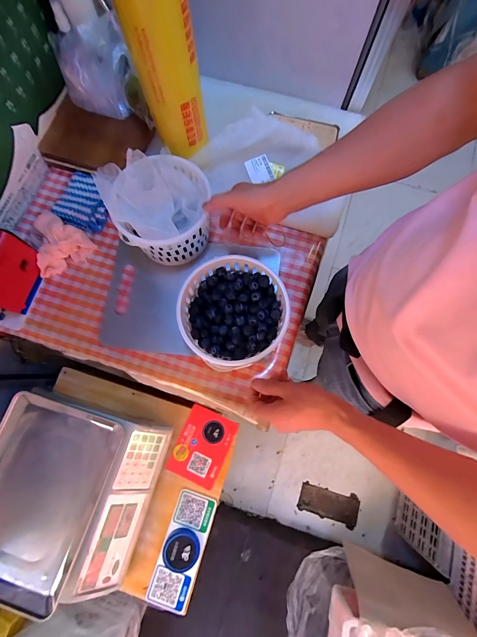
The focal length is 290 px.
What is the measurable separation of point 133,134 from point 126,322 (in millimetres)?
390

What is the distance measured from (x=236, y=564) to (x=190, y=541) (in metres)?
0.709

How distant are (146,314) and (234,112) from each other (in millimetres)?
531

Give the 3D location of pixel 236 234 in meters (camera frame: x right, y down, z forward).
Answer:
(-0.004, -0.151, 0.519)

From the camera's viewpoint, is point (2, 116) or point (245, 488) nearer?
point (2, 116)

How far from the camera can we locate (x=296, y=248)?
598 mm

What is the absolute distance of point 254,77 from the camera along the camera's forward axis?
0.894 metres

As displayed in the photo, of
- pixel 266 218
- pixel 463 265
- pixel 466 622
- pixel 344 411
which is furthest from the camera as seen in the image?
pixel 466 622

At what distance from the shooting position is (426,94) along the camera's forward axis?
1.048 feet

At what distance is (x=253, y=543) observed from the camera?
114.6 centimetres

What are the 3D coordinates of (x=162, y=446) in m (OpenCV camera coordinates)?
(-0.170, 0.284, 0.638)

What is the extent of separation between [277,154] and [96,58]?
1.407ft

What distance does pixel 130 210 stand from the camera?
50.1 centimetres

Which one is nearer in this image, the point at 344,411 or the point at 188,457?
the point at 344,411

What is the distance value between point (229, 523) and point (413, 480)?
3.671 ft

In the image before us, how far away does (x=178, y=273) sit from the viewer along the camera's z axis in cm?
61.1

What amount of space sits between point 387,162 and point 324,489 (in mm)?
1295

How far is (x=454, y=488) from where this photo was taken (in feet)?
0.925

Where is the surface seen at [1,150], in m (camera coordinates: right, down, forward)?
(-0.464, -0.329, 0.561)

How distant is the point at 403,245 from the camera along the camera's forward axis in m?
0.330

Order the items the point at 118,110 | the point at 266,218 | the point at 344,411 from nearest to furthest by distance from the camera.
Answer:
the point at 344,411 → the point at 266,218 → the point at 118,110

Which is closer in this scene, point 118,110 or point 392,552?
point 118,110

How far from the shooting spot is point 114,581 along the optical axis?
57.8 centimetres
